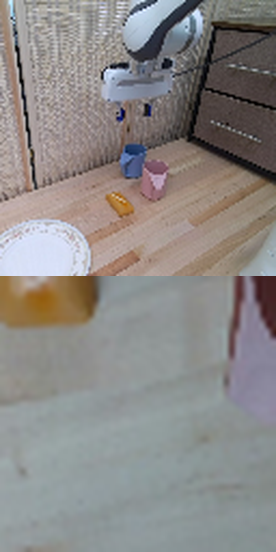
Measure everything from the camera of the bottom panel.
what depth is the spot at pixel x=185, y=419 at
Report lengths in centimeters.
37.0 cm
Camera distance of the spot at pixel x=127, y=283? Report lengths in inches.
13.7 in
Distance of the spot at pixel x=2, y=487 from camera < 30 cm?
No
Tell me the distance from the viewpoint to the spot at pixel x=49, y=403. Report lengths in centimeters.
37.1 cm
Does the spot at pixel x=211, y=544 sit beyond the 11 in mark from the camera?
Yes
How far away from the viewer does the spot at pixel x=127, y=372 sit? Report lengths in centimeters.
36.3 cm
